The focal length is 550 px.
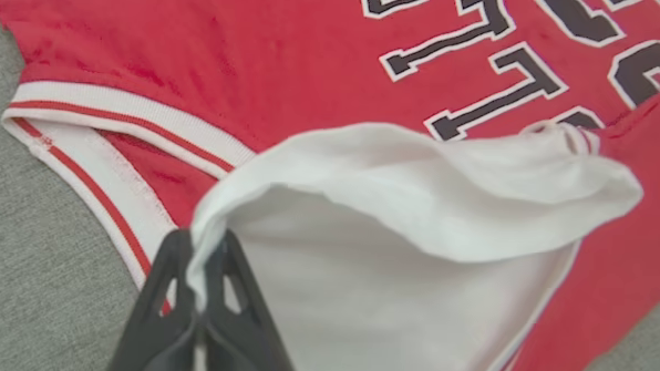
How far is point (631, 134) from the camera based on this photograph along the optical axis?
0.240 meters

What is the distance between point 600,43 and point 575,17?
15mm

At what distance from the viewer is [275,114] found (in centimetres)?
20.5

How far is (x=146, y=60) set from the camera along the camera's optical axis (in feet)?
0.651

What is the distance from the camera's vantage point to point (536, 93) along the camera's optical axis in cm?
23.9

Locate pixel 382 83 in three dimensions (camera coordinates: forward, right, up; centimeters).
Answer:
(22.5, 1.9, 4.0)

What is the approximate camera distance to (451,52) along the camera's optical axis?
9.40 inches

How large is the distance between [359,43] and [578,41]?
0.301 ft

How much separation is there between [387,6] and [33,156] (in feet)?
0.512

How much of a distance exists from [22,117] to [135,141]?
0.044 metres

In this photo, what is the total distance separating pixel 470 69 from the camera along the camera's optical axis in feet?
0.777

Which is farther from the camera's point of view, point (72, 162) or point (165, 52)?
point (165, 52)

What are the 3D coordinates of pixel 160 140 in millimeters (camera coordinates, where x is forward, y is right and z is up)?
(186, -59, 17)

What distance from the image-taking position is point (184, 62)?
0.662 ft

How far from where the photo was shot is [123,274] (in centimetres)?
17.0

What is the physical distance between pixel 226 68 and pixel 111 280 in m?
0.092

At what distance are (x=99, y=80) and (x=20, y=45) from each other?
36 mm

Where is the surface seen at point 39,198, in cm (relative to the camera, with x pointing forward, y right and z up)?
(17.2, -10.0, -0.4)

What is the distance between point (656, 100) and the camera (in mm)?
249
